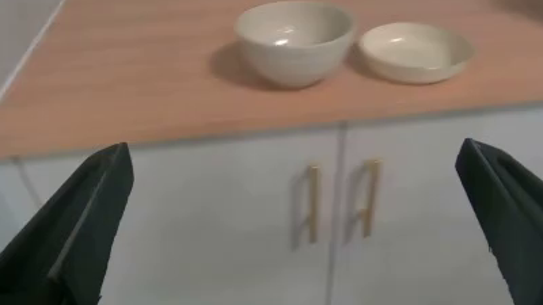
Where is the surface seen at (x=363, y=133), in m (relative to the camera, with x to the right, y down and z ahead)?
(0.097, -0.020, 0.472)

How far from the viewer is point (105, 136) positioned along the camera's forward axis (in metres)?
0.422

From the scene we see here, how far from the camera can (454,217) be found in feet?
1.923

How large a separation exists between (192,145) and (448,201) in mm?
335

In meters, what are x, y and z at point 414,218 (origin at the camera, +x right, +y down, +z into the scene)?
(0.188, 0.088, 0.578)

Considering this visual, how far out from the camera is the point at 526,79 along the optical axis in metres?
0.499

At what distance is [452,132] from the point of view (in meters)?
0.493

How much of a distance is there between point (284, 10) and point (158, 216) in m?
0.300

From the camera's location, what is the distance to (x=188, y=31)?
618 millimetres

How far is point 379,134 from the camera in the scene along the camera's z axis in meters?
0.478

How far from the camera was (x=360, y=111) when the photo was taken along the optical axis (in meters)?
0.446

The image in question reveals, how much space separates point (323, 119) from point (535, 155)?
287 millimetres

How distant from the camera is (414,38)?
0.571m

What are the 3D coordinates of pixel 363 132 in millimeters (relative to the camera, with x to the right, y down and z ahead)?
(97, -21, 471)

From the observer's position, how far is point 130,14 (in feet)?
2.235
